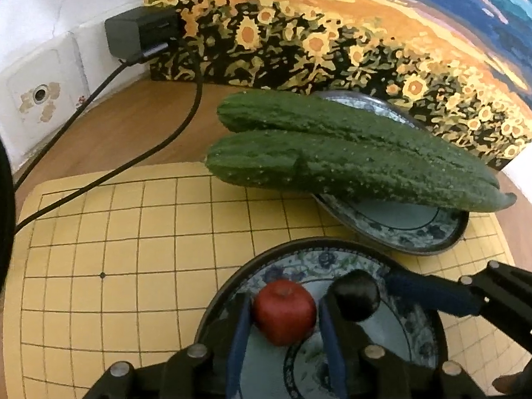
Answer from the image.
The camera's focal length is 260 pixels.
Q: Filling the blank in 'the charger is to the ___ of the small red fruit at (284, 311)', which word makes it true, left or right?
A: Left.
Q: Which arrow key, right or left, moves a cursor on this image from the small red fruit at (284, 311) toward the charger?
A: Left.
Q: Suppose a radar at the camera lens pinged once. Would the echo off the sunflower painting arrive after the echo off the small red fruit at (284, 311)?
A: Yes.
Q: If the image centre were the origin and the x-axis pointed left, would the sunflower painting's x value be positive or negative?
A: Negative.
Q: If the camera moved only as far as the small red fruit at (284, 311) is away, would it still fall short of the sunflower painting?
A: Yes.
